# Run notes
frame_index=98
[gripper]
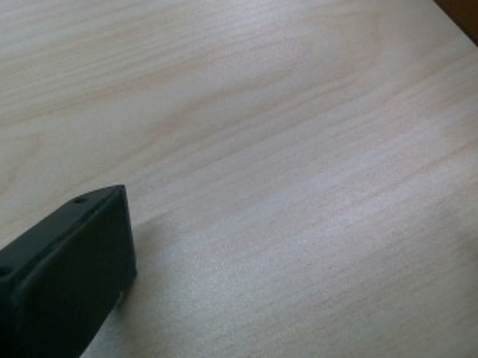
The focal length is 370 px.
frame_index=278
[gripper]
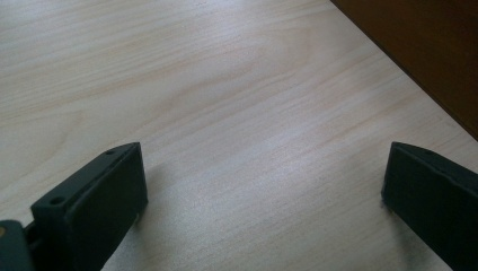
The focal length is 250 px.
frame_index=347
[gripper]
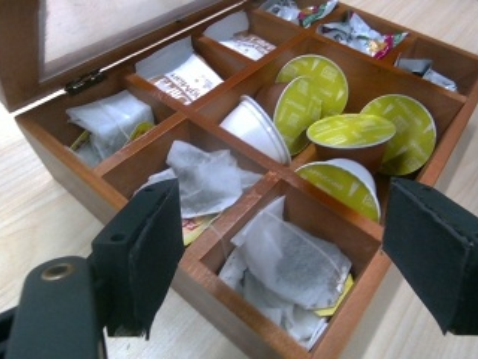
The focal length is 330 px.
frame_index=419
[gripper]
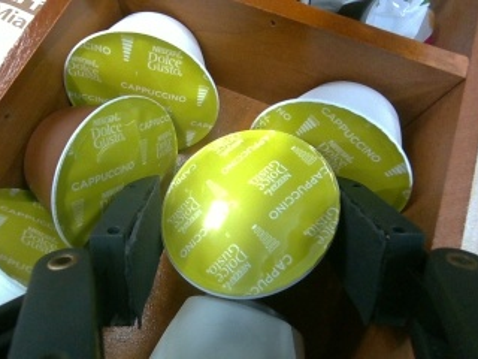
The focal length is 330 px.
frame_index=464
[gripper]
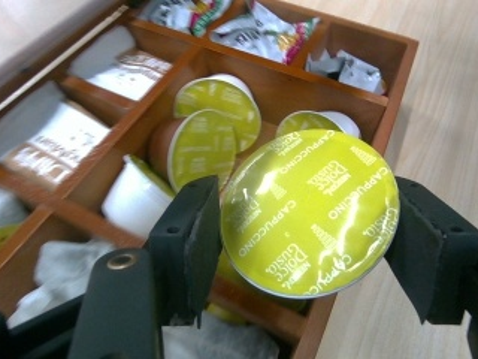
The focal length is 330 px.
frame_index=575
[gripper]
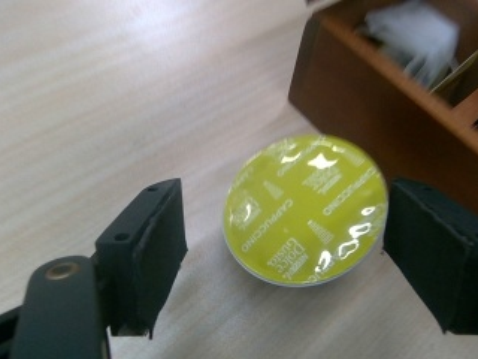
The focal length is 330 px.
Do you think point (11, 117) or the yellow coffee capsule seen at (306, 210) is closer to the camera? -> The yellow coffee capsule seen at (306, 210).
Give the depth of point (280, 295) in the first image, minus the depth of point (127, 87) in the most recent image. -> -2.7 inches.
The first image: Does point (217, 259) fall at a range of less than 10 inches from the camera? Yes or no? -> Yes.
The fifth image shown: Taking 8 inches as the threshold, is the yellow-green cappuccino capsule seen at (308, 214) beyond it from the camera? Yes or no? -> No.
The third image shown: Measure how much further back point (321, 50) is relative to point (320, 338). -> 4.9 inches.
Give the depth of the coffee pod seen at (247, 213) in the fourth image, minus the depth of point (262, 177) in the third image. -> -3.2 inches.
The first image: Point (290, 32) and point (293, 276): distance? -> 3.6 inches.
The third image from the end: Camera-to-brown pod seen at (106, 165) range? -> 3.6 inches.
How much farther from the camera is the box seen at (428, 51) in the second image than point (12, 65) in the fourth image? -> 0.9 inches.
